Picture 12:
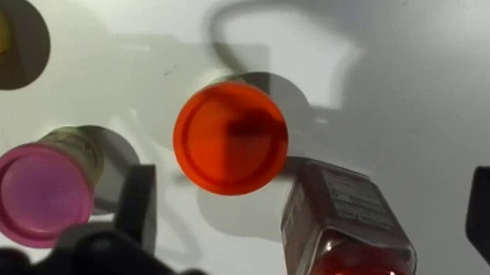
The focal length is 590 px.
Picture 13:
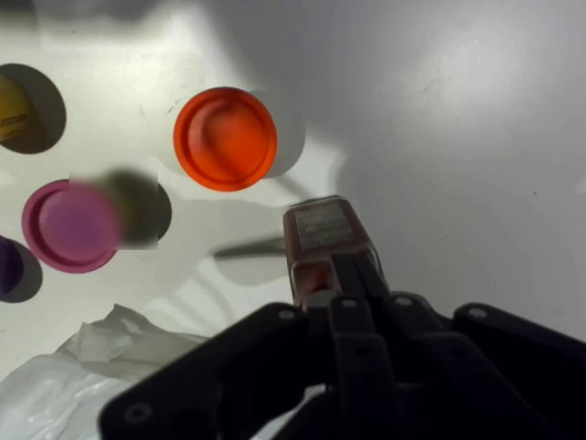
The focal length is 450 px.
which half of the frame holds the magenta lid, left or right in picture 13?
left
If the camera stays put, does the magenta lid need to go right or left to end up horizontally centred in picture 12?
right
